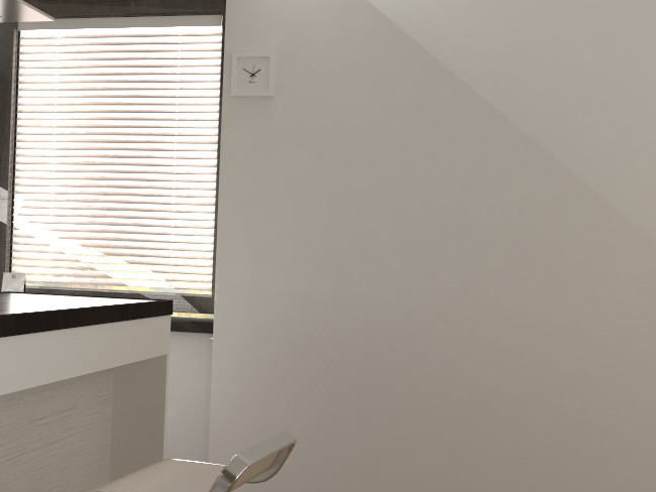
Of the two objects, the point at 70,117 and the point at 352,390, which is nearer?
the point at 352,390

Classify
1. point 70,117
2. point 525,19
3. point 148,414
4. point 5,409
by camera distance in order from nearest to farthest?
point 5,409 → point 148,414 → point 525,19 → point 70,117

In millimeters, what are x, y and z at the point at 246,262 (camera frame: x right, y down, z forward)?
(-338, 70, 3707)

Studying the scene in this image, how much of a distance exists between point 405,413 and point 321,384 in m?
0.36

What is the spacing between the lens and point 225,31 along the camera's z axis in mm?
3750

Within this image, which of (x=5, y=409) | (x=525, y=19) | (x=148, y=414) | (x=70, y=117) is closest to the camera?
(x=5, y=409)

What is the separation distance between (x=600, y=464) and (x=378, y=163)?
56.7 inches

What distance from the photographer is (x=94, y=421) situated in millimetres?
3091

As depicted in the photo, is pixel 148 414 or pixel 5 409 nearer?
pixel 5 409

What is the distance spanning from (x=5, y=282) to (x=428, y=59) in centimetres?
213

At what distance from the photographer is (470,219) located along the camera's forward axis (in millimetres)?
3531

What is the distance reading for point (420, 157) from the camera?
11.7 feet

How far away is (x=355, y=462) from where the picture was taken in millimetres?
3595

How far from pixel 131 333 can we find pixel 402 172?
51.3 inches

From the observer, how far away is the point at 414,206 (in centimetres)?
358

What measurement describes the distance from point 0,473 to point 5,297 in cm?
68

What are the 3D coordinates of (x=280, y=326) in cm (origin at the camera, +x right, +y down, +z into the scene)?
(-20, 33, 367)

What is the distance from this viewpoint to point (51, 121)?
1284 cm

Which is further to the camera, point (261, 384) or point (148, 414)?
point (261, 384)

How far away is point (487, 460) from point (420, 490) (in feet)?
0.97

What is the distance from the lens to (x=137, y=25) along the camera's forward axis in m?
4.14

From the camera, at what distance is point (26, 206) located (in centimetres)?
424

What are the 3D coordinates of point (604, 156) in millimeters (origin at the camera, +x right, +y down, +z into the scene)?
(1046, -338, 3440)
